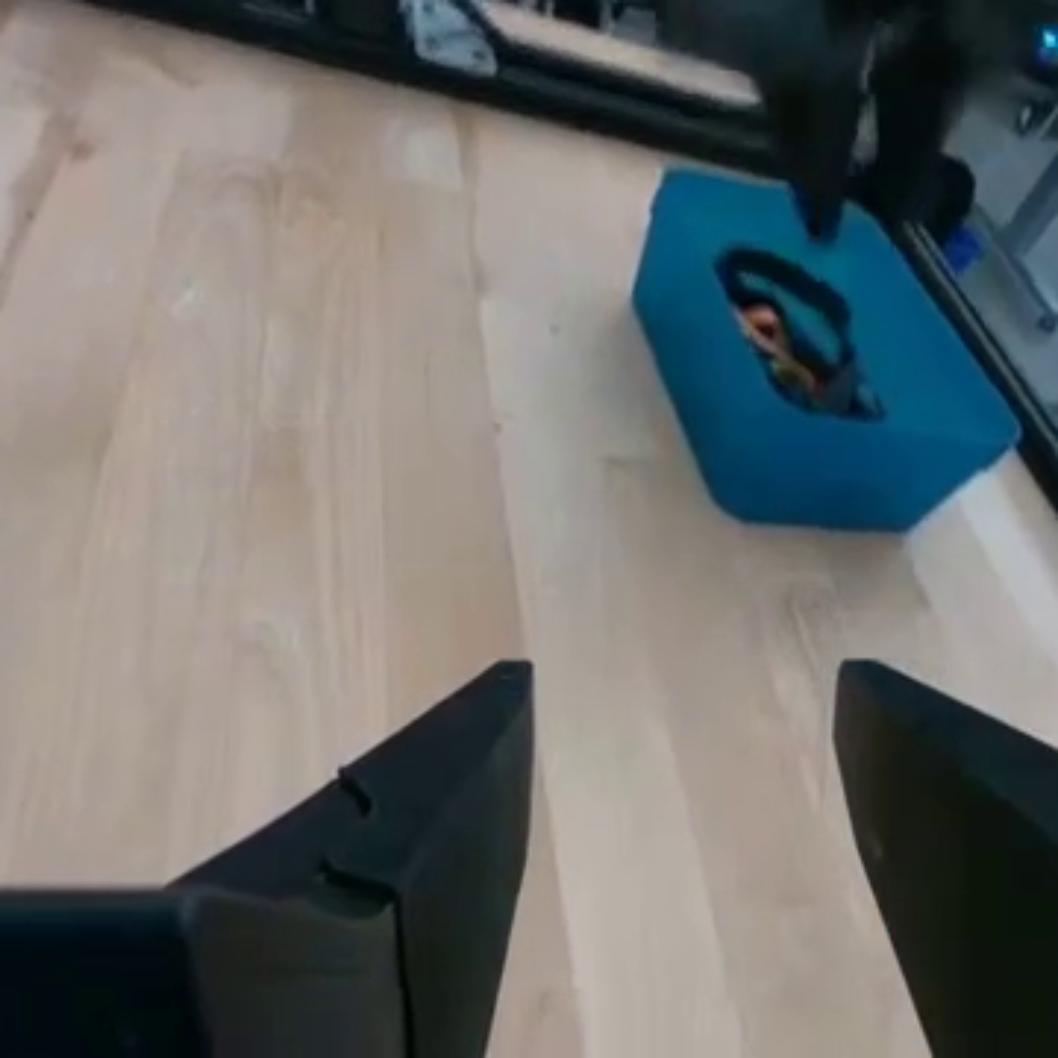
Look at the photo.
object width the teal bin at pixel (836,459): 20.4 centimeters
